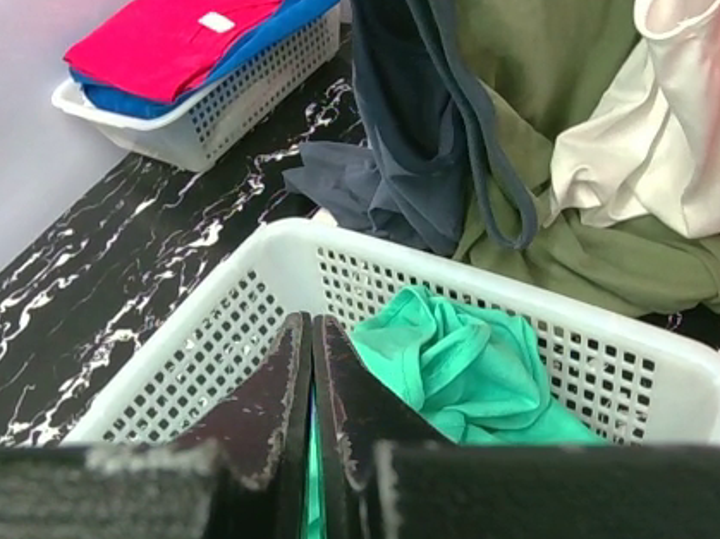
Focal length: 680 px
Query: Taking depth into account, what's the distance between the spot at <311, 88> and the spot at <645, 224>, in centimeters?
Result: Roughly 48.4 cm.
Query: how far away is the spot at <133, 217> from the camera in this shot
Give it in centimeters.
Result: Roughly 77.2 cm.
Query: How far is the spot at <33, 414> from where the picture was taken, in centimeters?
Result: Roughly 60.5 cm.
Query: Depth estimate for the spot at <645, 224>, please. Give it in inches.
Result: Roughly 20.0 in.
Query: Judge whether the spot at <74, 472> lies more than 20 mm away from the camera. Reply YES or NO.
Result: YES.
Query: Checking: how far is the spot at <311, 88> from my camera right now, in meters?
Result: Roughly 0.854 m.
